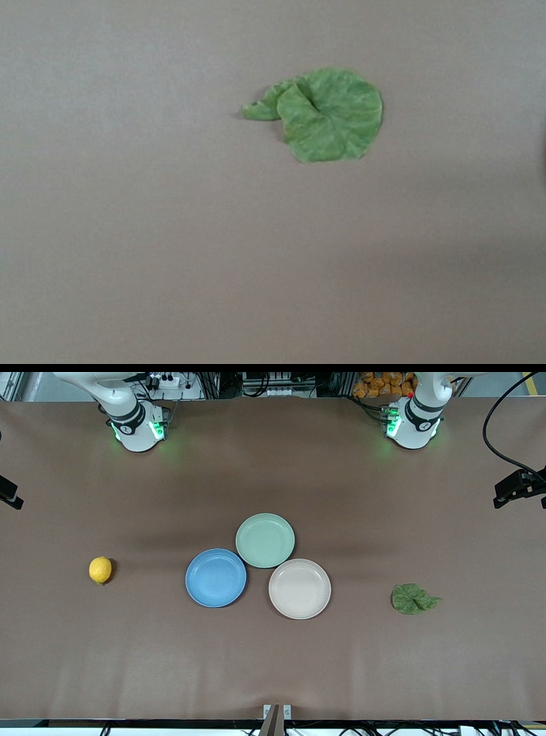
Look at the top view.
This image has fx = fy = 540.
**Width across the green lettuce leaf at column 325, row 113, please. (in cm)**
12.0 cm.

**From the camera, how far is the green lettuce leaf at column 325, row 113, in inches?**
23.2 in.

